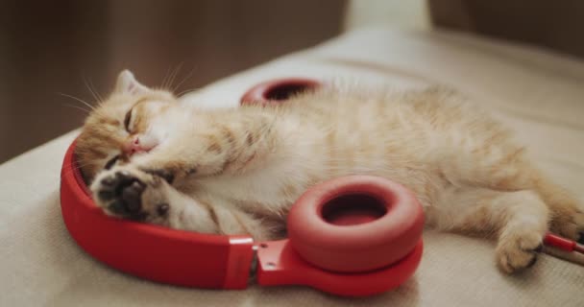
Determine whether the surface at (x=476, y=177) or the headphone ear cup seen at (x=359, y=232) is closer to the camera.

The headphone ear cup seen at (x=359, y=232)

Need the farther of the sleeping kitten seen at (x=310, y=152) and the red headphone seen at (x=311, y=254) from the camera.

The sleeping kitten

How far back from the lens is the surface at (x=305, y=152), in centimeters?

50.6 cm

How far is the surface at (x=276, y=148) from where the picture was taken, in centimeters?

49.6 cm

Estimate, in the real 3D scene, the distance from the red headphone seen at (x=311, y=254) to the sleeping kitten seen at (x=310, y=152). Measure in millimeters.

103 mm

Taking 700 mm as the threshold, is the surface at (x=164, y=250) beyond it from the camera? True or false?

False

